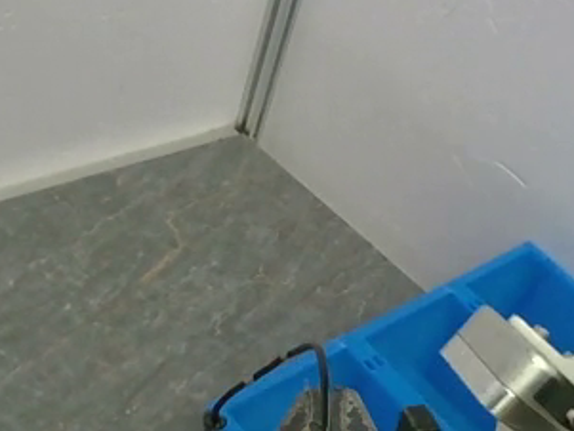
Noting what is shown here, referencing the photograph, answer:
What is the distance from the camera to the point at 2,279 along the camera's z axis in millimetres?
732

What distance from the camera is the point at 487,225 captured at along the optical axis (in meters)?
0.87

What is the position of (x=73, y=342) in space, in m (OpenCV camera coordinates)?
(-0.197, 0.118, 0.696)

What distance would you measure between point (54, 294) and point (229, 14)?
1.349ft

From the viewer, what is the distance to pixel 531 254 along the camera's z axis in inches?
32.25

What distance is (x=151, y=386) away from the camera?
681 mm

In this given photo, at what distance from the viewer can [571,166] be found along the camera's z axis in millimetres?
779

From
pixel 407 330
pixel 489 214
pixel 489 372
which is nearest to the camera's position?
pixel 489 372

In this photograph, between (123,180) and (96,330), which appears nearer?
(96,330)

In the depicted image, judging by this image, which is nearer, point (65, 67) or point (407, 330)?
point (407, 330)

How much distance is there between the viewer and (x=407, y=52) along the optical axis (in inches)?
34.94

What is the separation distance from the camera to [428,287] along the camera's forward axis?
910 mm

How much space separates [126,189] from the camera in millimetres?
886

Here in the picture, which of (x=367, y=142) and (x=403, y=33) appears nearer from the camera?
(x=403, y=33)

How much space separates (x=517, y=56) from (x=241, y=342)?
16.27 inches

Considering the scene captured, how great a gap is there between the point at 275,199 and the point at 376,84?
18.6 cm

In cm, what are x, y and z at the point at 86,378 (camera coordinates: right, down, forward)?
(-17.9, 14.6, 66.8)

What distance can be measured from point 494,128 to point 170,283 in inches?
15.40

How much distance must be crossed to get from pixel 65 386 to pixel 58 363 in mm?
26

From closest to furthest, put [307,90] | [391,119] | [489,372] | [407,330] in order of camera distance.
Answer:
[489,372] < [407,330] < [391,119] < [307,90]

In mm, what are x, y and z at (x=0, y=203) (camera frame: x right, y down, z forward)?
(-300, -11, 815)

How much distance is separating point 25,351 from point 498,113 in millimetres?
542

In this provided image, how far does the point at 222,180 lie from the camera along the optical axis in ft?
3.12
